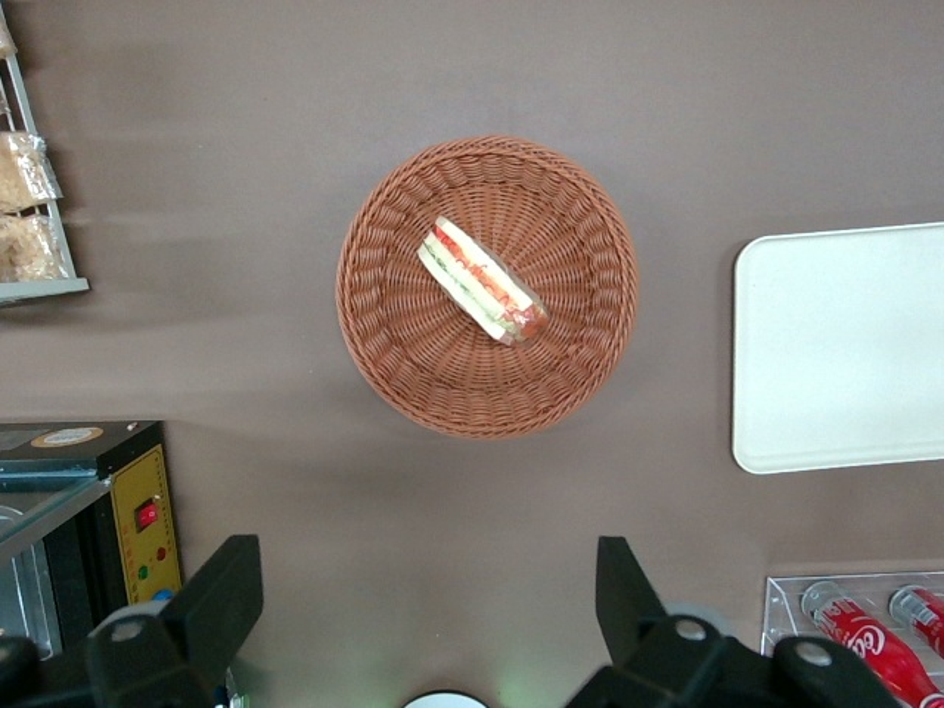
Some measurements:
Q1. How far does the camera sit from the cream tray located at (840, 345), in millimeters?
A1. The camera is 623 millimeters from the cream tray located at (840, 345).

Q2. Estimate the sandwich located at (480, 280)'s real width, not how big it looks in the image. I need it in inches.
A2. Best guess: 2.0 inches.

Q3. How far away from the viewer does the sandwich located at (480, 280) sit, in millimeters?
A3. It's roughly 509 millimeters from the lens.

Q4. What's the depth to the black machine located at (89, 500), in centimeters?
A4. That's 50.8 centimeters.

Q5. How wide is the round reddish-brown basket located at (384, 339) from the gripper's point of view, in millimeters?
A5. Maybe 292 millimeters.

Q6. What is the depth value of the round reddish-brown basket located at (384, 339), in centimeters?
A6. 59.6 centimeters.

